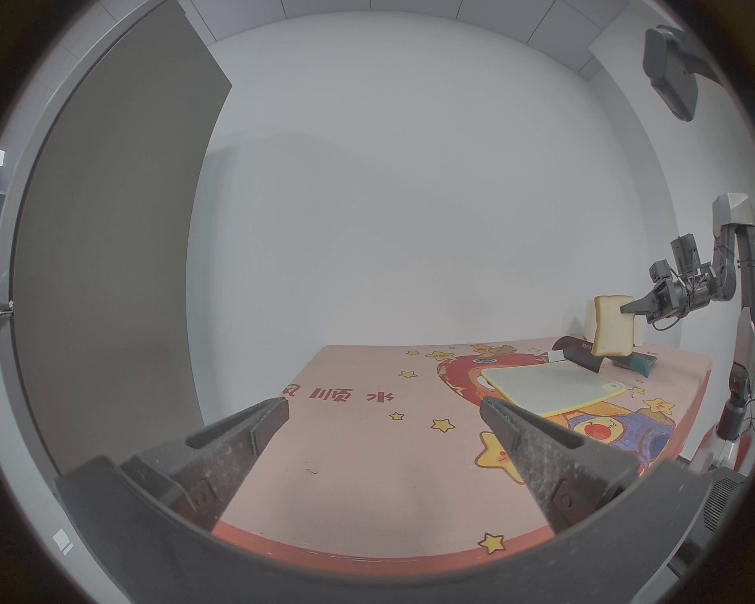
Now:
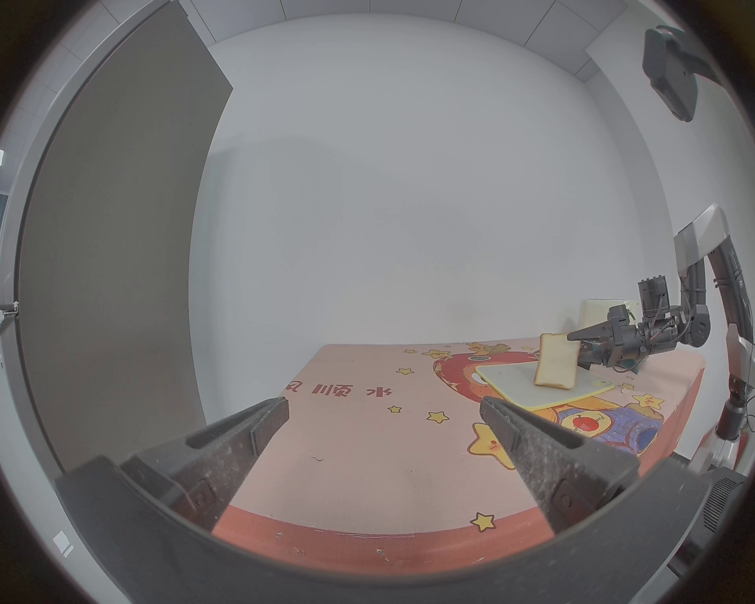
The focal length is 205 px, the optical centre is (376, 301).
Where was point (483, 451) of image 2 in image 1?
[492, 463]
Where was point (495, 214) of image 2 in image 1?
[500, 212]
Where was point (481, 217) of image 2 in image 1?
[486, 215]
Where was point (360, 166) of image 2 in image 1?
[361, 163]
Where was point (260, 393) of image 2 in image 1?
[260, 395]
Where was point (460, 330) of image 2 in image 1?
[465, 330]
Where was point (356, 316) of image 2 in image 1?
[357, 316]
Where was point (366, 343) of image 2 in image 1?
[367, 344]
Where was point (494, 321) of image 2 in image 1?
[499, 322]
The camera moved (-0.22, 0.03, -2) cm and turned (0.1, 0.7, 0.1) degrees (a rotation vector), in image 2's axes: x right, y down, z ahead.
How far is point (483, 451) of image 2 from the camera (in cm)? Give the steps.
Match in image 1: (492, 463)
Lens distortion: too large to triangulate
Depth by eye: about 17.8 cm
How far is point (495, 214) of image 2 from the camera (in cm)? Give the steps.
Match in image 1: (500, 212)
Lens distortion: too large to triangulate
Depth by eye: about 67.8 cm
